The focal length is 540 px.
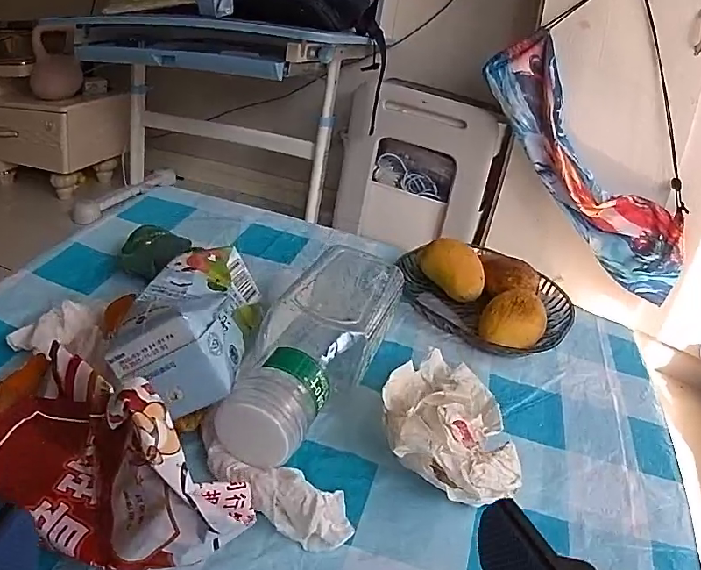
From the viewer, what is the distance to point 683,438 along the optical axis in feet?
3.48

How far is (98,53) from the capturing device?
44.18 inches

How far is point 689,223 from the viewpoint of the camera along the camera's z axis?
1.09 metres

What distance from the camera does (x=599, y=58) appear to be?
1.02 metres

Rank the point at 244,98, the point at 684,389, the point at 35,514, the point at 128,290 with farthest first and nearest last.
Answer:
the point at 244,98 → the point at 684,389 → the point at 128,290 → the point at 35,514

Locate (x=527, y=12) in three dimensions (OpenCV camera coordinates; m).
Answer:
(0.485, -0.716, 1.235)

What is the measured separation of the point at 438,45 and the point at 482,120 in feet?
1.04

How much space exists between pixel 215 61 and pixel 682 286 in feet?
3.88

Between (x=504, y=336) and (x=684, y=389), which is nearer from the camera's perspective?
(x=504, y=336)

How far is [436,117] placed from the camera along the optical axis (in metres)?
1.21

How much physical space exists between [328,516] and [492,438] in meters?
0.13

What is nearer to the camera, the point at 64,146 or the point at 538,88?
the point at 538,88

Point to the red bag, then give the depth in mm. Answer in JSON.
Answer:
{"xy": [81, 481], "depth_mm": 188}

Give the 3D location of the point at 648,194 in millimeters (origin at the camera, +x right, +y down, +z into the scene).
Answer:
(694, -227, 1101)

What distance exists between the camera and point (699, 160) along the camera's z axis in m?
1.02

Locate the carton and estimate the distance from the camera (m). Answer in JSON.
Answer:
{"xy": [178, 341], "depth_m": 0.215}

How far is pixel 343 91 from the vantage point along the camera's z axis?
1.34 m

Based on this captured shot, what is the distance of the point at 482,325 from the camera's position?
38.6 centimetres

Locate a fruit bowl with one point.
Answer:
(489, 295)

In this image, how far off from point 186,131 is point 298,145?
0.35 metres
